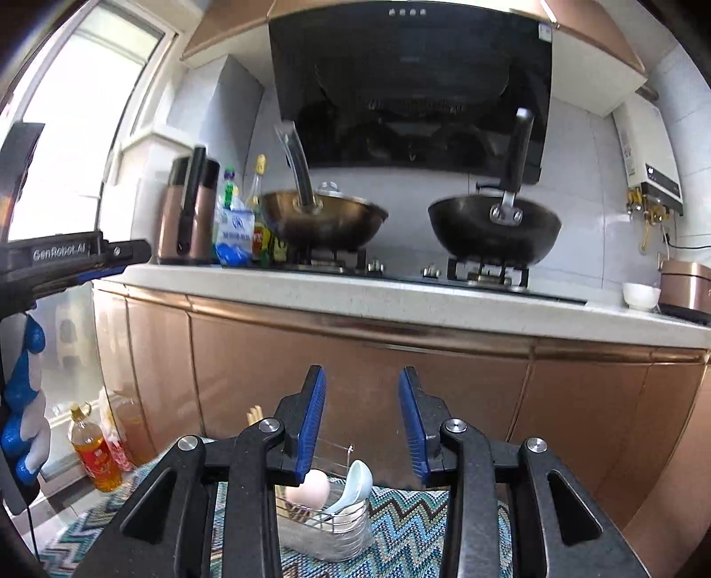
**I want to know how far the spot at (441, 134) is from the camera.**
73.8 centimetres.

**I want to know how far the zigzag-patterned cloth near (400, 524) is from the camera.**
30.0 centimetres.

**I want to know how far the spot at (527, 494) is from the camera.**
5.1 centimetres.

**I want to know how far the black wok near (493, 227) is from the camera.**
46.8 centimetres.

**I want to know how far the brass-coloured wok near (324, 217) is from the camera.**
56.2 centimetres.

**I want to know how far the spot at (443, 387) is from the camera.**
35.9 centimetres.

